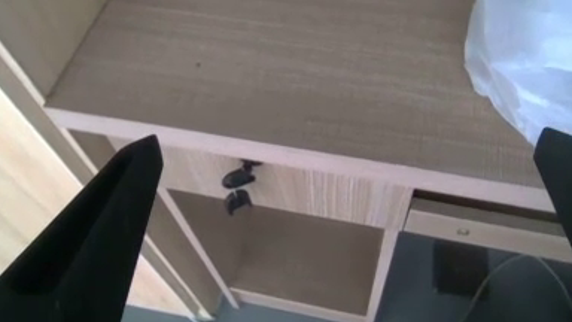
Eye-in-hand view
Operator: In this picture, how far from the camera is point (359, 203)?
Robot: Looks like 47.3 centimeters.
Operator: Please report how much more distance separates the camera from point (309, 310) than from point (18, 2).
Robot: Looks like 57.7 centimeters.
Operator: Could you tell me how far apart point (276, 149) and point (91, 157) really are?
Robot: Looks like 22.6 centimeters.
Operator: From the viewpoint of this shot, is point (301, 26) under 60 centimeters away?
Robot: yes
